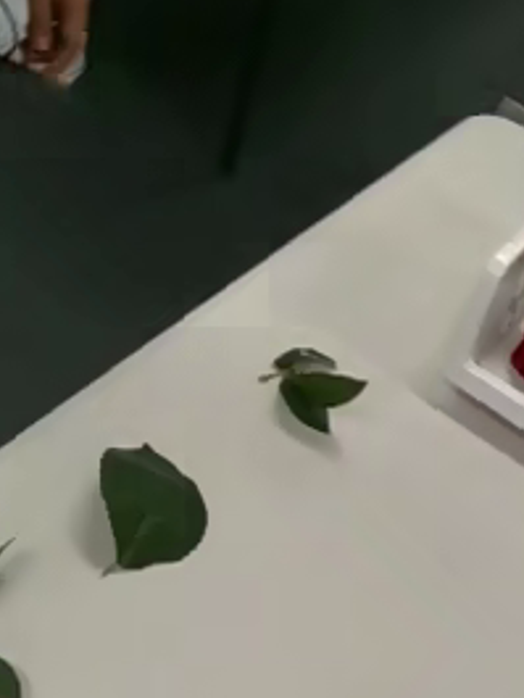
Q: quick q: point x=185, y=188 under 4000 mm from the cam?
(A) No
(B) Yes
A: (B)
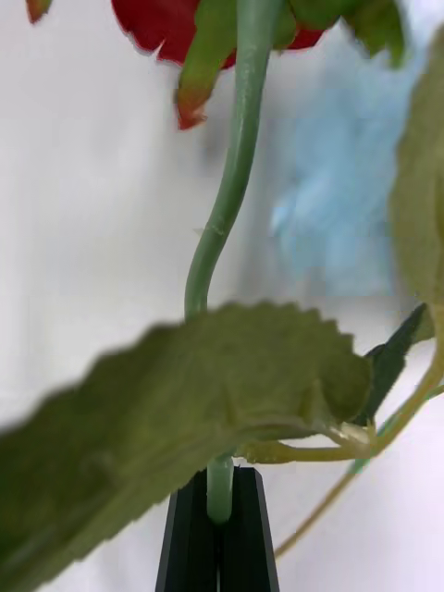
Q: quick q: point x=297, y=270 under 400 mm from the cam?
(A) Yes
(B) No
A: (A)
